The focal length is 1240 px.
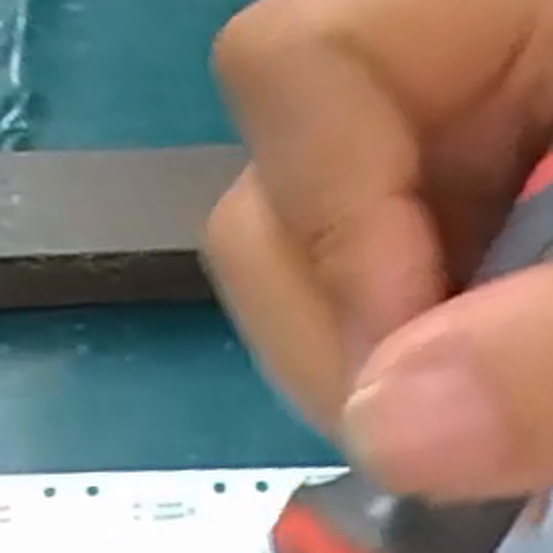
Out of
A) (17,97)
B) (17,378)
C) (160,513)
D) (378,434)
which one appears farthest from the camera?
(17,97)

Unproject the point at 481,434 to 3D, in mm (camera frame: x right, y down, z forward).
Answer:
(21, 16, 127)

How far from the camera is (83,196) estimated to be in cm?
26.9

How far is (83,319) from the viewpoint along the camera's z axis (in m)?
0.269

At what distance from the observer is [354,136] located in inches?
5.44

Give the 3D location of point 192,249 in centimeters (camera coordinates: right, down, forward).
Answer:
(-1.8, -0.6, 26.3)

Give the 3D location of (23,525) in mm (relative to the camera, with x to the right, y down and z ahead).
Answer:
(-47, 46, 225)

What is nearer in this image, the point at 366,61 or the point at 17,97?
the point at 366,61

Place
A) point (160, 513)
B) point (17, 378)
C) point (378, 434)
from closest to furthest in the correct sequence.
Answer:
point (378, 434) < point (160, 513) < point (17, 378)

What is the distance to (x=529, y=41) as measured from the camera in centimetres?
14.5

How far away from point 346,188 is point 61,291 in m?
0.138

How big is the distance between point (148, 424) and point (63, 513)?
3.3 cm

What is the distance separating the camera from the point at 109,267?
0.861 ft

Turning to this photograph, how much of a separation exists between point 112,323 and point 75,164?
0.037m

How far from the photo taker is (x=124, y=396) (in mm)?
258

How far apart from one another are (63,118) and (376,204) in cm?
18.8

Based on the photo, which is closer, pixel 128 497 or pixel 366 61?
pixel 366 61

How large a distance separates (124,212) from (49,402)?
0.143 feet

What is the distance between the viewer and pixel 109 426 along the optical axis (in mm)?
255

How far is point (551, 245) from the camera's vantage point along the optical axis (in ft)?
0.465

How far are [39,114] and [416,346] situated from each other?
20.1 cm

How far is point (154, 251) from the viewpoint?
0.262 meters
